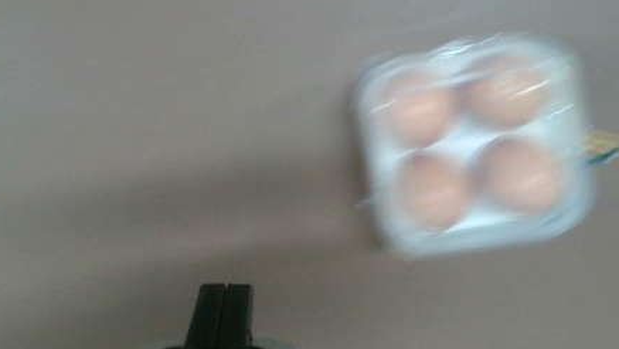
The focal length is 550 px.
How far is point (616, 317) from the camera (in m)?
0.315
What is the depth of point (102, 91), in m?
0.344
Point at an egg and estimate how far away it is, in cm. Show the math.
Position in the image: (521, 176)
Edge pixels: (480, 168), (564, 184)
Span in pixels = √((564 − 480)² + (184 − 168)²) = 86 px
True span ≈ 4.1 cm
Depth = focal length × true span ÷ span in pixels = 550 × 4.1 ÷ 86 = 26.2 cm
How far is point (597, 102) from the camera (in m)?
0.308
